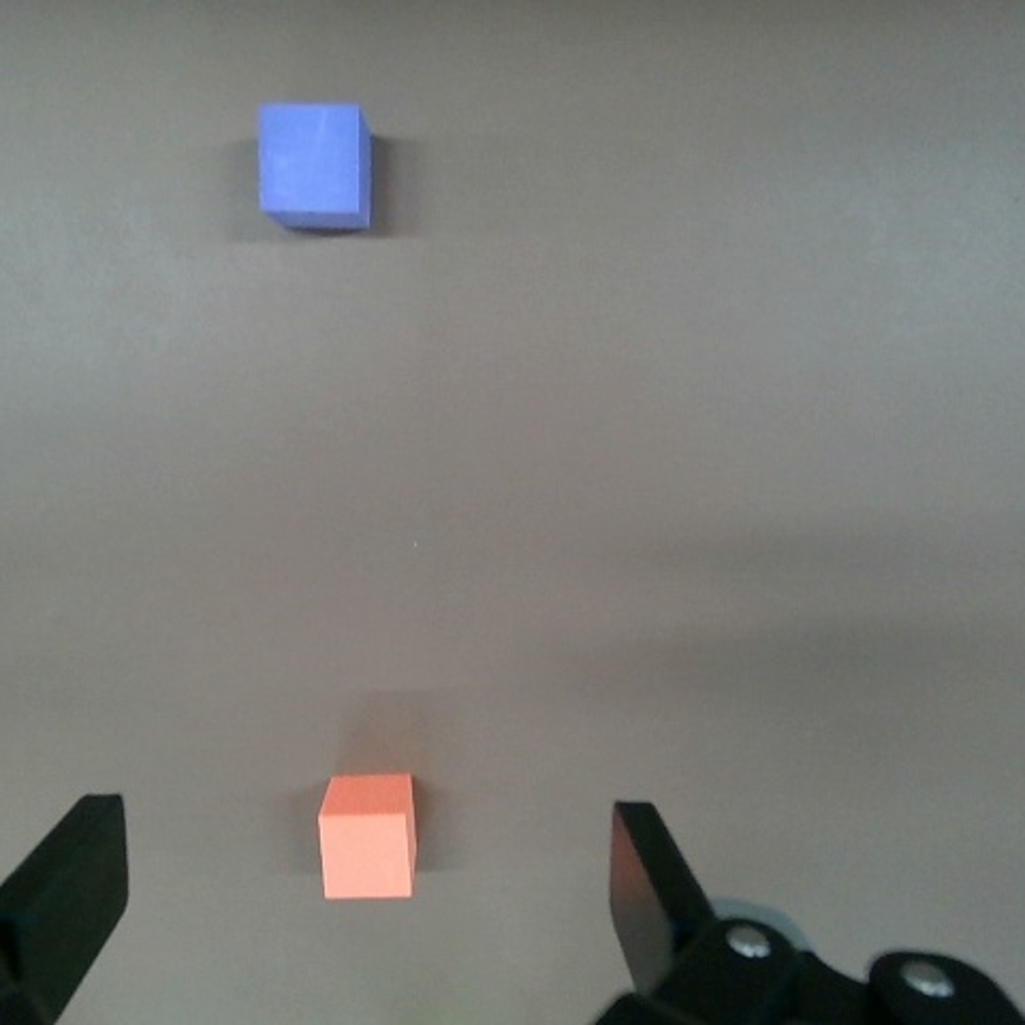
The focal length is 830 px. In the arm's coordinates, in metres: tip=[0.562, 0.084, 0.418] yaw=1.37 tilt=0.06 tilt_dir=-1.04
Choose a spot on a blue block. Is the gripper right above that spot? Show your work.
Blue block: pixel (312, 144)
Spot straight below the gripper: (434, 509)
Error right in the picture ≈ -0.066 m
Error up in the picture ≈ 0.223 m
Picture right, in the arm's axes = (cos(yaw), sin(yaw)) = (cos(1.37), sin(1.37)) = (0.199, 0.980)
Picture up, in the arm's axes = (-sin(yaw), cos(yaw)) = (-0.980, 0.199)
Move = error right × picture right + error up × picture up = -0.066 × (0.199, 0.980) + 0.223 × (-0.980, 0.199) = (-0.232, -0.020) m
Target = tip + move = (0.562, 0.084) + (-0.232, -0.020) = (0.330, 0.064) m
Length of the move = √((-0.232)² + (-0.020)²) = 0.233 m
Lined up (within 0.02 m)? 0.233 ≥ 0.02, so no
